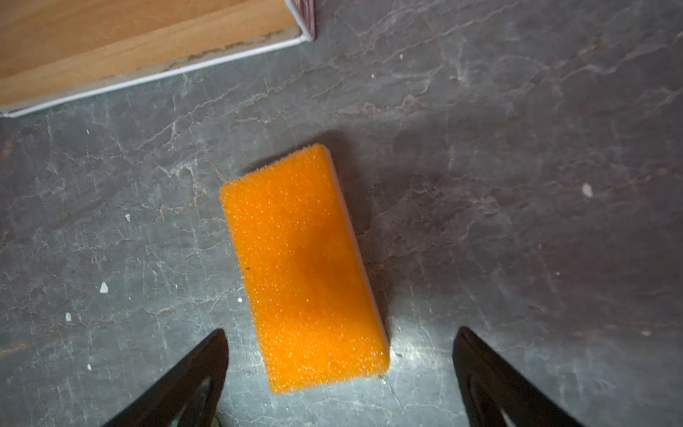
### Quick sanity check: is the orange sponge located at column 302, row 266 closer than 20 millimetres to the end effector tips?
No

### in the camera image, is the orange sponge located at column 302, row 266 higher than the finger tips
Yes

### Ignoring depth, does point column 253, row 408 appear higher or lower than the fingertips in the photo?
Lower

